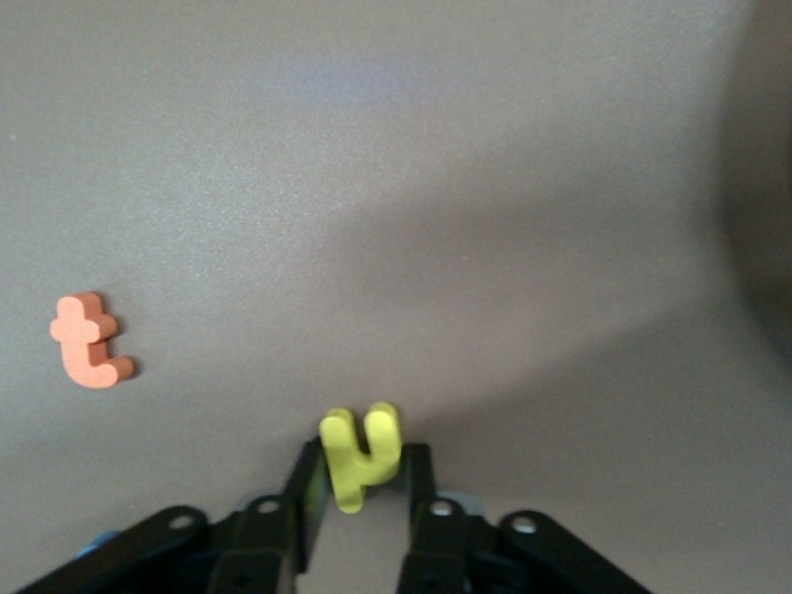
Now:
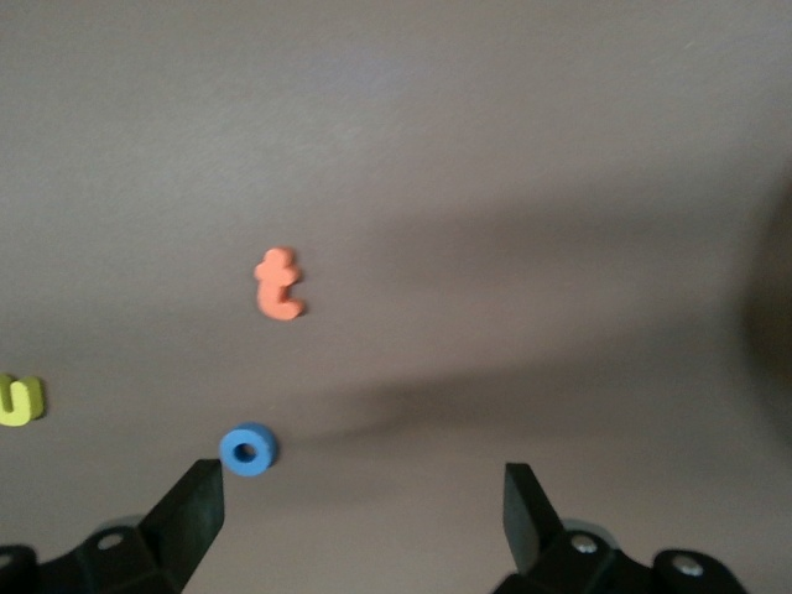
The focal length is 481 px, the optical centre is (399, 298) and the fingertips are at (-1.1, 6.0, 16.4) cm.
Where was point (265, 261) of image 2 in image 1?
[59, 315]
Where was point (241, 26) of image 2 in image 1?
out of view
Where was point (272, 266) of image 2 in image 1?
[71, 320]
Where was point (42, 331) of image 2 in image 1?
out of view
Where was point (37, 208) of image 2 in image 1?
out of view
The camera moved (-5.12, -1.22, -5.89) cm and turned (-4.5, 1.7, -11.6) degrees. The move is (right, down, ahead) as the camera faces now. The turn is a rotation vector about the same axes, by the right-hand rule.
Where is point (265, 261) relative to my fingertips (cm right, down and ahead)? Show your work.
In image 1: (59, 315)
Lens distortion: small
With the camera's turn undone = (59, 315) rotated by (4.5, -1.7, 11.6) degrees = (43, 205)
Shift in x = 43 − 265 = -222 px
Pixels from centre = 43 − 399 = -356 px
Depth = (focal length × move right − pixels from centre × move ahead) ÷ shift = (481 × (-5.12) − (-356) × (-5.89)) ÷ (-222) = (-2462.72 − 2096.84) ÷ (-222) = -4559.56 ÷ (-222) = 20.5 cm
Right of the camera = (x − centre x) × depth ÷ focal length = (265 − 399) × 20.5 ÷ 481 = -5.7 cm
Down from the camera = (y − centre y) × depth ÷ focal length = (261 − 298) × 20.5 ÷ 481 = -1.6 cm
From the fingertips = (right, down, depth) − fingertips = (-5.7, -1.6, 20.5) − (-1.1, 6.0, 16.4) = (-4.6, -7.6, 4.1) cm
Between the fingers? no
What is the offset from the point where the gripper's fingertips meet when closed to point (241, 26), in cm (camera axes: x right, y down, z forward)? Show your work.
In image 1: out of view, so can't triangulate
Depth by eye ≈ 19.0 cm
Right of the camera ≈ -6.3 cm
Down from the camera ≈ -10.9 cm
From the fingertips = (right, down, depth) − fingertips = (-6.3, -10.9, 19.0) − (-1.1, 6.0, 16.4) = (-5.2, -16.9, 2.6) cm
Between the fingers? no
